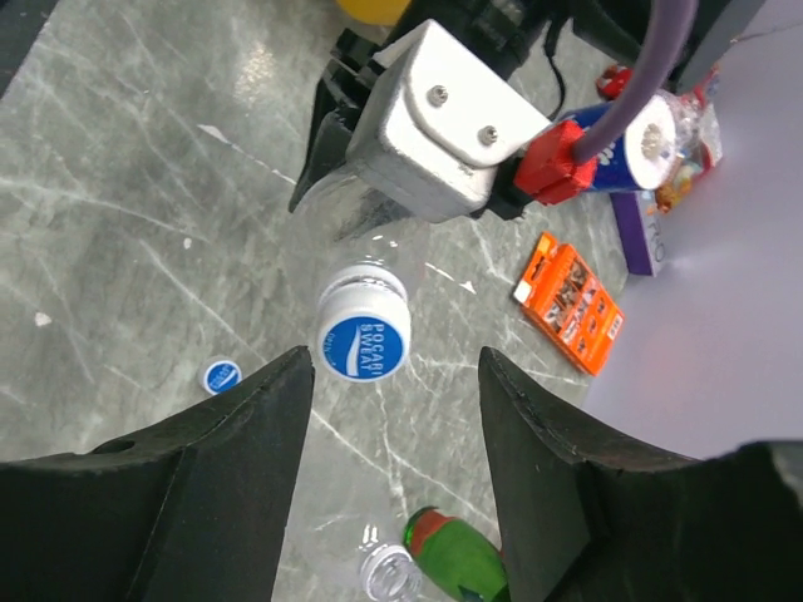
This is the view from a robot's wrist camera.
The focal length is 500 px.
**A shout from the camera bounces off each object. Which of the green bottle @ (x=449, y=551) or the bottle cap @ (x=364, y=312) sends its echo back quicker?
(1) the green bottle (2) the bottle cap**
(2)

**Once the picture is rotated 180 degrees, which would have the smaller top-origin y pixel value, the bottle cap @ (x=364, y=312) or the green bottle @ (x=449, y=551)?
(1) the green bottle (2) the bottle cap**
(1)

